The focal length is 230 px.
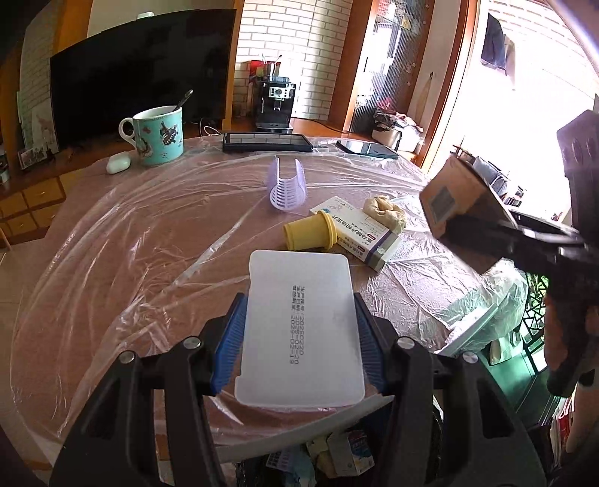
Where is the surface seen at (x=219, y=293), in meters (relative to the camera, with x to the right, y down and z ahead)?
(-0.060, 0.038, 0.168)

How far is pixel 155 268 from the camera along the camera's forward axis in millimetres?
171

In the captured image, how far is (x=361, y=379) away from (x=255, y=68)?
1725 mm

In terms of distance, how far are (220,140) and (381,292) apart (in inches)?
14.61

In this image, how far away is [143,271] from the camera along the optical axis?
6.52 inches

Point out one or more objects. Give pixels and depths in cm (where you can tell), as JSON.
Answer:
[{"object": "black tray", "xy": [267, 141], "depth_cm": 36.8}, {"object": "bag-lined bin", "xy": [342, 454]}, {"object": "phone", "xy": [366, 148], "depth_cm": 45.7}, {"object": "crumpled beige wad", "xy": [385, 212], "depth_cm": 24.3}, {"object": "white earbud case", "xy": [118, 163], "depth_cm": 26.8}, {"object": "spoon", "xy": [185, 99], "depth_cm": 26.1}]

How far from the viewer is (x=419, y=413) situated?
43 mm

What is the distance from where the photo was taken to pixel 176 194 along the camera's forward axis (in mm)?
248

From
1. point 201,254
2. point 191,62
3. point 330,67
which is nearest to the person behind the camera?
point 201,254

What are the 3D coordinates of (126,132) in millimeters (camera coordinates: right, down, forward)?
(-1091, -719, 1033)

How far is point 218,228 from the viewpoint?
219 millimetres

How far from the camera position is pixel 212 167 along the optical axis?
0.305 metres

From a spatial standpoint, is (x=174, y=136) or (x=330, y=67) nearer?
(x=174, y=136)

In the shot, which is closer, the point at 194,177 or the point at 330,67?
the point at 194,177

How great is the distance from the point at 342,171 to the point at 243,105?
150.9cm

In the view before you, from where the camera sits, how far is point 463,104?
1.189 metres

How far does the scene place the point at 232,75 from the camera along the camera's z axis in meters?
1.007

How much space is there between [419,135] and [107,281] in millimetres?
1890
